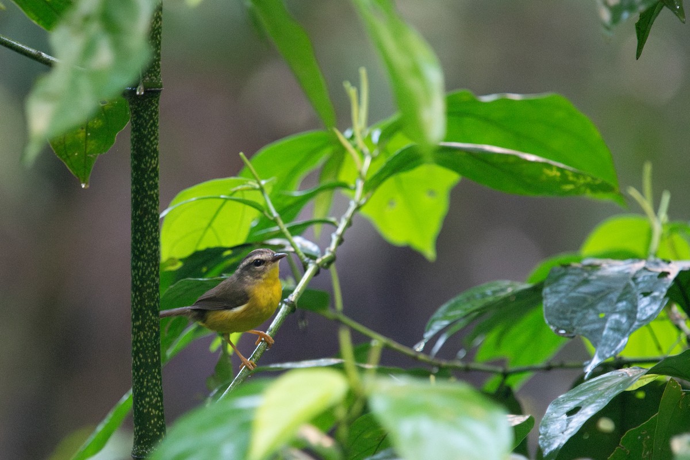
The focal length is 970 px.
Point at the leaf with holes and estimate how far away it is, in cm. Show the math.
Pixel: (413, 207)
Edges: (386, 238), (444, 169)
Apparent size = sqrt((444 - 386)^2 + (238 - 169)^2) = 90 px
Real size ≈ 7.5 cm
Depth = focal length * real size / apparent size = 970 * 7.5 / 90 = 80.8 cm
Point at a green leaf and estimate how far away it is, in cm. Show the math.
Pixel: (532, 130)
Edges: (448, 104), (609, 153)
Apparent size = sqrt((609 - 448)^2 + (153 - 104)^2) = 168 px
Real size ≈ 11.7 cm
Depth = focal length * real size / apparent size = 970 * 11.7 / 168 = 67.6 cm
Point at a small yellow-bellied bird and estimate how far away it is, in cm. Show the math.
Pixel: (239, 300)
Edges: (207, 328), (286, 255)
Apparent size = sqrt((286 - 207)^2 + (328 - 255)^2) = 108 px
Real size ≈ 8.2 cm
Depth = focal length * real size / apparent size = 970 * 8.2 / 108 = 73.6 cm
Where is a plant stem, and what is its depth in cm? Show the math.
Pixel: (470, 365)
Edges: (321, 312), (660, 359)
Apparent size = sqrt((660 - 321)^2 + (359 - 312)^2) = 342 px
Real size ≈ 23.1 cm
Depth = focal length * real size / apparent size = 970 * 23.1 / 342 = 65.5 cm
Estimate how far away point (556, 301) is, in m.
0.57
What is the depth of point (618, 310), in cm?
55.8
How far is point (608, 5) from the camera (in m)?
0.48
